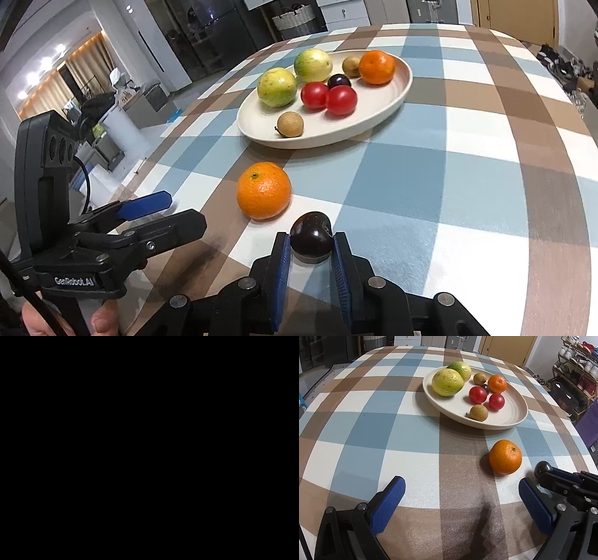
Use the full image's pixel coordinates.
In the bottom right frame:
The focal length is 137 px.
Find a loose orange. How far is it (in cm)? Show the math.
Position in the image: (506, 457)
Opposite edges: (492, 469), (517, 445)
Span in pixels = √((517 − 492)² + (469 − 445)²) = 35 px
Real span ≈ 3.9 cm
Depth = focal length × real span ÷ span in pixels = 137 × 3.9 ÷ 35 = 15.3 cm
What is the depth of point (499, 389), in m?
0.267
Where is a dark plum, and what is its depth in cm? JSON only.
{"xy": [544, 468], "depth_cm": 14.8}
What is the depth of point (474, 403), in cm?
23.7
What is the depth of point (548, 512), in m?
0.061
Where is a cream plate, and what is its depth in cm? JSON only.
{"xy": [512, 414], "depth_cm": 24.2}
